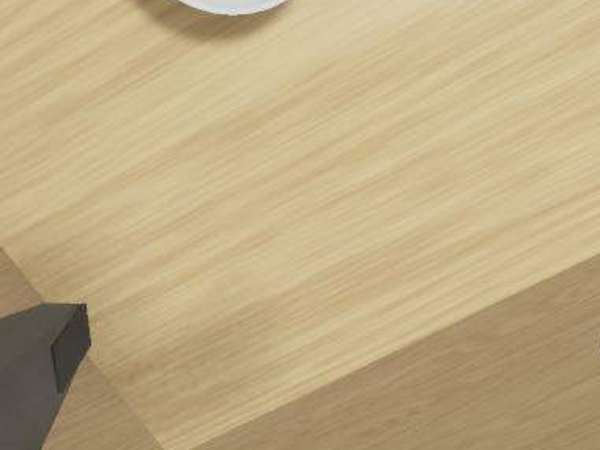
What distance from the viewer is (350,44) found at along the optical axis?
0.35 m

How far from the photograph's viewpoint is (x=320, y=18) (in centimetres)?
34.0

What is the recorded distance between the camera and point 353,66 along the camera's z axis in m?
0.35

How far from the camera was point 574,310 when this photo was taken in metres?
1.40

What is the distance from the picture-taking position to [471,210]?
385 mm

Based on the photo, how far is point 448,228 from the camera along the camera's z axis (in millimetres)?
389

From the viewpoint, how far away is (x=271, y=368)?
0.42 m

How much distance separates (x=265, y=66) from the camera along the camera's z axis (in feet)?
1.14

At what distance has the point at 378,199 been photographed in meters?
0.38
